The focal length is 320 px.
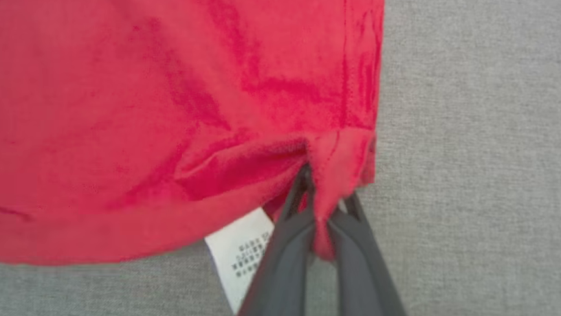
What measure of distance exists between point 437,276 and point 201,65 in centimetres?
15.5

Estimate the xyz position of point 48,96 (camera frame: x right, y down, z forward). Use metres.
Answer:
(-0.121, -0.033, 0.180)

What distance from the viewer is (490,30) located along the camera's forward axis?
0.172 metres

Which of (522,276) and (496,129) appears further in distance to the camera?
(496,129)

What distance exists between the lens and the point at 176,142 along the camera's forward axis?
0.164 metres

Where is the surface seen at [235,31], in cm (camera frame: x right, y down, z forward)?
(-2.4, -7.0, 17.7)

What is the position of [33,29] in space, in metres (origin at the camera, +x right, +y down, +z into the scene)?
(-0.140, -0.073, 0.194)

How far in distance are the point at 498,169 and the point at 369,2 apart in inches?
4.60

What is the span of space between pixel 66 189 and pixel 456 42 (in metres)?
0.221

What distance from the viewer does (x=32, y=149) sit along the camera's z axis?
17.2 centimetres

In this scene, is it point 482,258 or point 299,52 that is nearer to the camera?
point 482,258

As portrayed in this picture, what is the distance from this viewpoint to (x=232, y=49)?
17.5 centimetres

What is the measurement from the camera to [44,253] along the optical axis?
0.159 metres

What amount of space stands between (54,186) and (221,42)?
109 millimetres

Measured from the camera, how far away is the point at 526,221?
0.457 feet

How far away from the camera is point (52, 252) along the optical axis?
158 millimetres

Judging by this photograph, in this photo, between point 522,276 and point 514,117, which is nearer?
point 522,276

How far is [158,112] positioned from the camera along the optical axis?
0.171 m

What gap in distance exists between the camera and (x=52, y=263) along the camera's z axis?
160 mm

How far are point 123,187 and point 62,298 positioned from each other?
0.057m

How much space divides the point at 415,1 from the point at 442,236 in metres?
0.139
